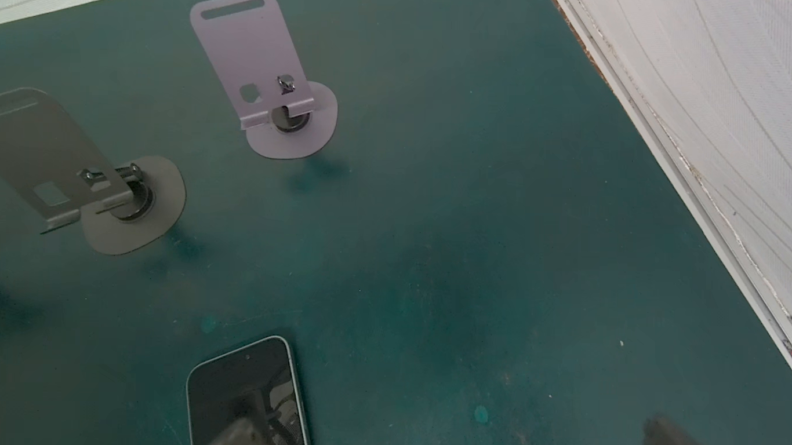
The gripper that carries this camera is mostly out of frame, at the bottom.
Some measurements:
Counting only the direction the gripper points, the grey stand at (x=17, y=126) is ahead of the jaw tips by 182 mm.
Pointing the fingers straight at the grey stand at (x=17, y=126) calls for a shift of 267 mm to the left and 25 mm up.
